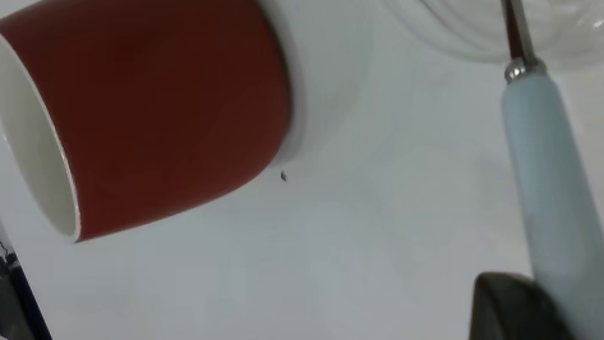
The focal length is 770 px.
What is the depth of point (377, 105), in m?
0.246
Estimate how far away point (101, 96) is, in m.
0.244
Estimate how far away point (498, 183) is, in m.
0.214
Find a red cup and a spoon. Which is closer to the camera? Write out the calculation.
Red cup: pixel (139, 85), depth ~ 24.9 cm
Spoon: pixel (571, 261), depth ~ 11.0 cm
Comparison: 11.0 < 24.9
Closer to the camera: spoon
